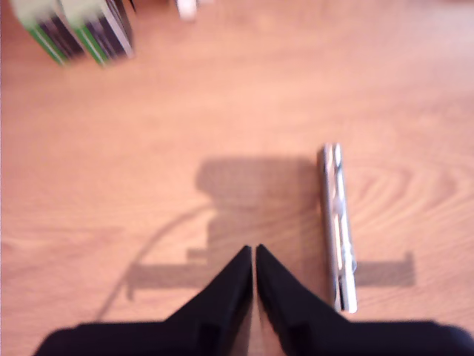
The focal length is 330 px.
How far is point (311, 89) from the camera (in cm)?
26.7
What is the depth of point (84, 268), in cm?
23.7
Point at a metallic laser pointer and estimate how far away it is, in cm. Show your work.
Pixel: (343, 265)
Edge pixels: (327, 144), (348, 311)
Apparent size = √((348 - 327)² + (311 - 144)²) = 168 px
Real size ≈ 11.0 cm
Distance from the camera = focal length · real size / apparent size = 330 · 11.0 / 168 = 21.6 cm
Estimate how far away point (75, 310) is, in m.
0.229
